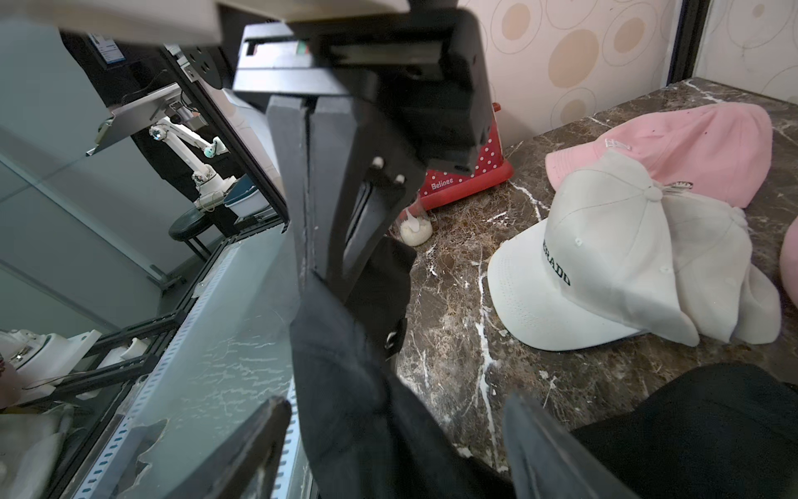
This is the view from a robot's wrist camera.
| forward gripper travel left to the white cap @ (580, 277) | 17.7 cm |
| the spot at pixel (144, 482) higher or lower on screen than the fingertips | lower |
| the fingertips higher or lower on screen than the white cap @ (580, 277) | lower |
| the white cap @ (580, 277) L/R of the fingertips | right |
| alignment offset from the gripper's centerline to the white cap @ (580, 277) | right by 18.1 cm, down by 6.2 cm |
